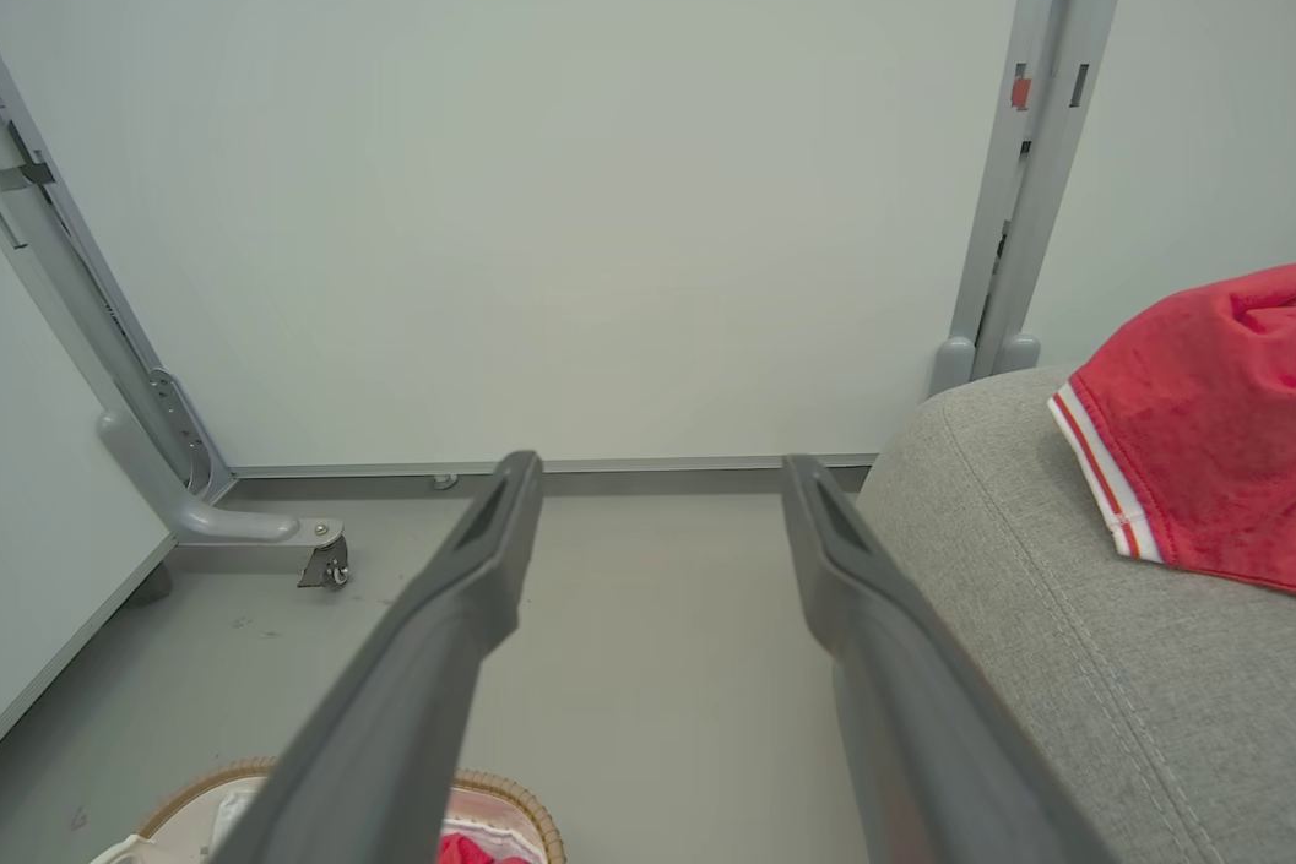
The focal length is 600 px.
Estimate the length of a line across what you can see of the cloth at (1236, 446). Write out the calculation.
Actual size ≈ 12.4 cm
Opposite edges: (1236, 278), (1236, 579)
Apparent size = 579 - 278 = 301 px
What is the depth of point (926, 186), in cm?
56.5
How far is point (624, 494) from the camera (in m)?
0.832
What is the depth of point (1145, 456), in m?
0.249
